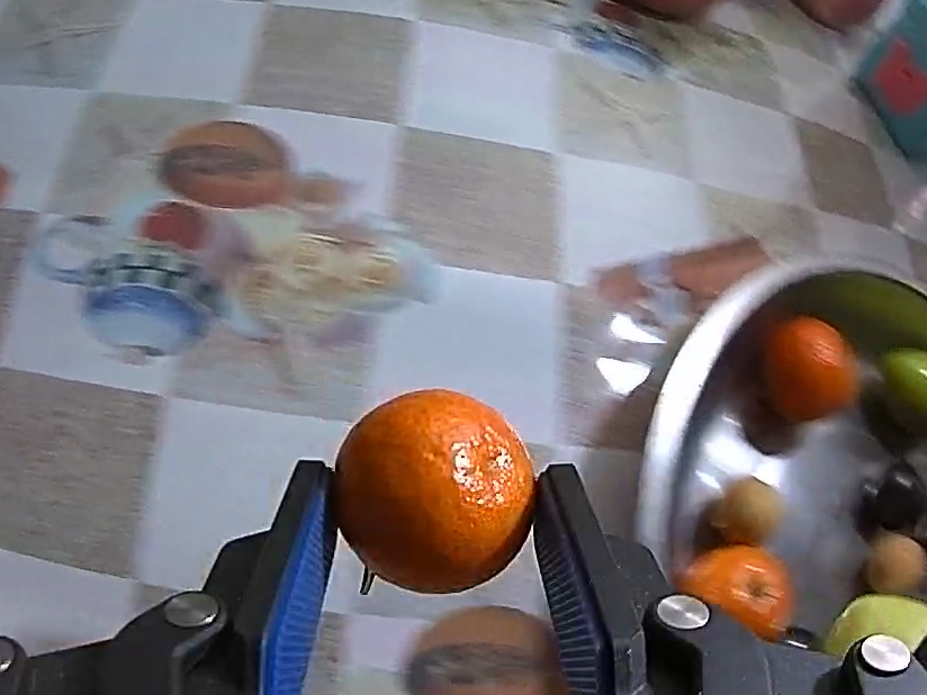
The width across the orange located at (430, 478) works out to three centimetres.
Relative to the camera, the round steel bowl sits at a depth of twenty-four centimetres.
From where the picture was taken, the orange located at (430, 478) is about eleven centimetres away.
